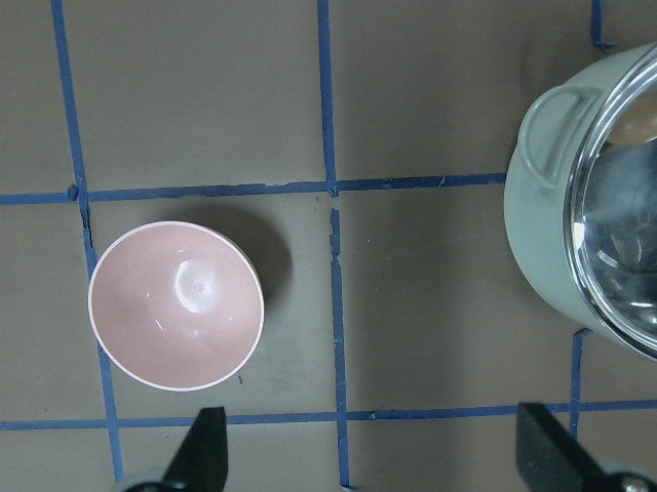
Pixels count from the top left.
Prompt: Move the jaws to point at the lid: how far each way in mm?
Response: 226 to the right; 57 up

Prompt: Does the pink bowl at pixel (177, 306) appear on the right-hand side relative to the gripper? (Y/N)
Response: N

Prompt: How far does the arm still need to advance before the fingertips are even with the pink bowl in mm? Leave out the unit.
Response: 297

Prompt: By how much should the gripper move forward to bring its tips level with the lid in mm? Leave out the unit.
Response: 257

